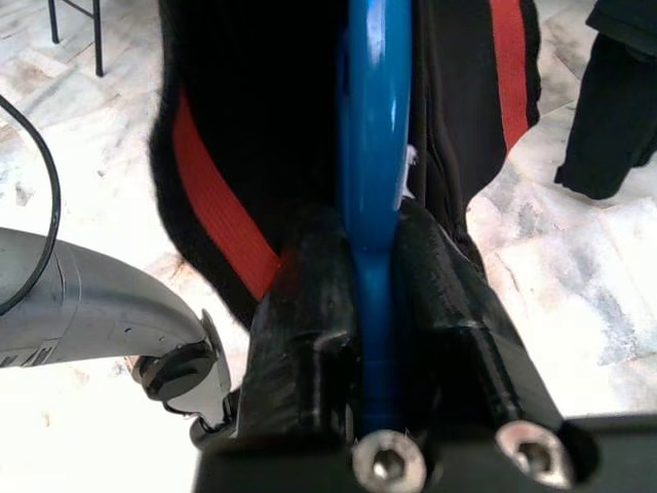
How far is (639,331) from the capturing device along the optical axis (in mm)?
795

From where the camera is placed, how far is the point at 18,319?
24.7 centimetres

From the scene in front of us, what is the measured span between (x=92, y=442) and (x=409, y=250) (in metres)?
0.944

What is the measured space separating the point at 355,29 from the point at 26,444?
3.445 ft

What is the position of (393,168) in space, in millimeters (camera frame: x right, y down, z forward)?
(10, -12, 67)

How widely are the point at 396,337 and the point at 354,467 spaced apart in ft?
0.069

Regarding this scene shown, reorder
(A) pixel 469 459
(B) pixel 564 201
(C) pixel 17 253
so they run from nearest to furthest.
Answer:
(A) pixel 469 459, (C) pixel 17 253, (B) pixel 564 201

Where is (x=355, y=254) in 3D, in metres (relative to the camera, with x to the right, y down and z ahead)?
(0.004, 0.002, 0.074)

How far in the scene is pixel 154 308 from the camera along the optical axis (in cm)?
33.2

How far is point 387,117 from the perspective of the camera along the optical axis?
6.4 cm

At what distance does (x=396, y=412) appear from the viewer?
72mm

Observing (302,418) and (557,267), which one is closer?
(302,418)

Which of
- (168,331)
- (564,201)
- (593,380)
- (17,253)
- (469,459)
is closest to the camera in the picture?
(469,459)

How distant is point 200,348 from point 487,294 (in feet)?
1.216

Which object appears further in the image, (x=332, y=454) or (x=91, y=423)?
(x=91, y=423)

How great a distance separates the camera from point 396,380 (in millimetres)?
71

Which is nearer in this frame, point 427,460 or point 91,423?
point 427,460

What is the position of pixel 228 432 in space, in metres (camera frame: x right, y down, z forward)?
(-0.120, 0.223, 0.483)

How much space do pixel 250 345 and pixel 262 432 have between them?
14mm

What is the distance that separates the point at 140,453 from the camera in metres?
0.767

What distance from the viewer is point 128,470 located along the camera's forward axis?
759 mm

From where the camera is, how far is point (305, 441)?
63mm
